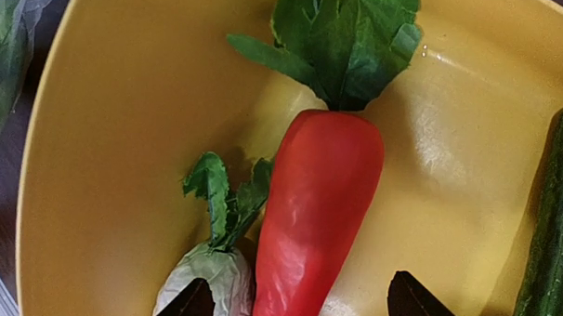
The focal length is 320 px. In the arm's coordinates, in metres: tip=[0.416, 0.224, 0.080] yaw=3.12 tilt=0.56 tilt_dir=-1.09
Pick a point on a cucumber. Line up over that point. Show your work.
Cucumber: pixel (538, 307)
Going straight down, the gripper lands at: (320, 261)
Gap right in the picture ≈ 0.096 m
Gap up in the picture ≈ -0.025 m
Picture right, in the arm's axes = (cos(yaw), sin(yaw)) = (cos(3.12), sin(3.12)) = (-1.000, 0.022)
Picture up, in the arm's axes = (-sin(yaw), cos(yaw)) = (-0.022, -1.000)
Move = gap right × picture right + gap up × picture up = 0.096 × (-1.000, 0.022) + (-0.025) × (-0.022, -1.000) = (-0.095, 0.027) m
Goal = tip + move = (0.416, 0.224) + (-0.095, 0.027) = (0.321, 0.251) m
Length of the move = √((-0.095)² + 0.027²) = 0.099 m
Lined up before the move (within 0.02 m)? 0.099 ≥ 0.02, so no
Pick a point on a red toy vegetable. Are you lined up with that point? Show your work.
Red toy vegetable: pixel (344, 41)
Going straight down, the gripper lands at: (320, 261)
Gap right in the picture ≈ 0.011 m
Gap up in the picture ≈ 0.090 m
Picture right, in the arm's axes = (cos(yaw), sin(yaw)) = (cos(3.12), sin(3.12)) = (-1.000, 0.022)
Picture up, in the arm's axes = (-sin(yaw), cos(yaw)) = (-0.022, -1.000)
Move = gap right × picture right + gap up × picture up = 0.011 × (-1.000, 0.022) + 0.090 × (-0.022, -1.000) = (-0.013, -0.090) m
Goal = tip + move = (0.416, 0.224) + (-0.013, -0.090) = (0.403, 0.134) m
Length of the move = √((-0.013)² + (-0.090)²) = 0.091 m
Lined up (within 0.02 m)? 0.091 ≥ 0.02, so no
